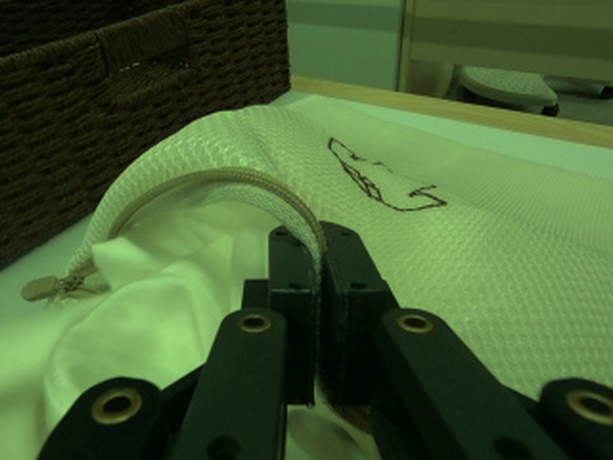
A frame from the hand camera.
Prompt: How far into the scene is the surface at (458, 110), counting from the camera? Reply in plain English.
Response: The depth of the surface at (458, 110) is 42.5 cm.

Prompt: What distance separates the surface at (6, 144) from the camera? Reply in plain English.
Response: The camera depth at the surface at (6, 144) is 24.2 cm.

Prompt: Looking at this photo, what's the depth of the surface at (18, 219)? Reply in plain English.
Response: The distance from the camera to the surface at (18, 219) is 25.9 cm.

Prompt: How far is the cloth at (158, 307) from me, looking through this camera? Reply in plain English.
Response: Looking through the camera, the cloth at (158, 307) is about 14.1 cm away.

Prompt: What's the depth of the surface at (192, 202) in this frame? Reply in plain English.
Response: The depth of the surface at (192, 202) is 14.3 cm.

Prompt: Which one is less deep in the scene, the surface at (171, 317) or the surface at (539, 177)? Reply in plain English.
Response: Of the surface at (171, 317) and the surface at (539, 177), the camera is closer to the surface at (171, 317).

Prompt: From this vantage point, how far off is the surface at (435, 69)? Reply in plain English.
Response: Measured from the camera, the surface at (435, 69) is 153.8 cm away.

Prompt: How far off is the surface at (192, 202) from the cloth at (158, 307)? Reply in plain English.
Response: The distance of the cloth at (158, 307) from the surface at (192, 202) is about 3.9 cm.

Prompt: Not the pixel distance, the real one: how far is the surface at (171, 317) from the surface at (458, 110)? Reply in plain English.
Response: The distance from the surface at (171, 317) to the surface at (458, 110) is 37.8 cm.

